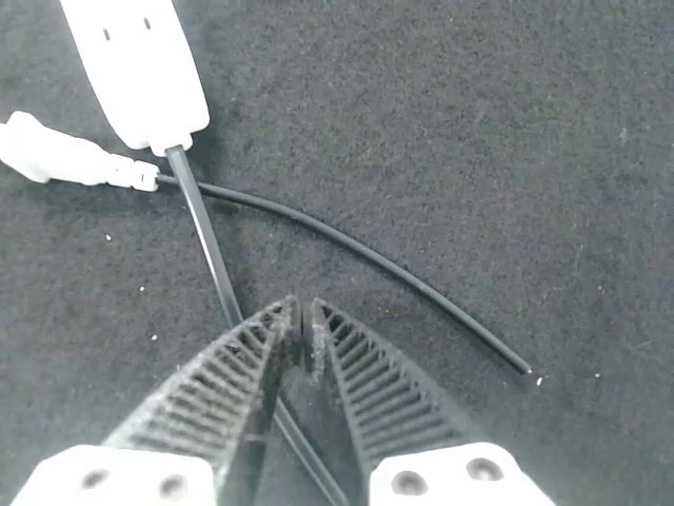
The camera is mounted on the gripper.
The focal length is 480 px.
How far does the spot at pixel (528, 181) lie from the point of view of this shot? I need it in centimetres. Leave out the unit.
16.5

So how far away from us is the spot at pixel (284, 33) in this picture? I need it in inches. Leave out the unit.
6.6

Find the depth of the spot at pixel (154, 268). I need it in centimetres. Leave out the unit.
14.7

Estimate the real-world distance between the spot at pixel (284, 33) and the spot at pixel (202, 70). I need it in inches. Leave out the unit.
1.2

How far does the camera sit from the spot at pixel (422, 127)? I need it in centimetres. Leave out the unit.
16.5

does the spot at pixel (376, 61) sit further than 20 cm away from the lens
no

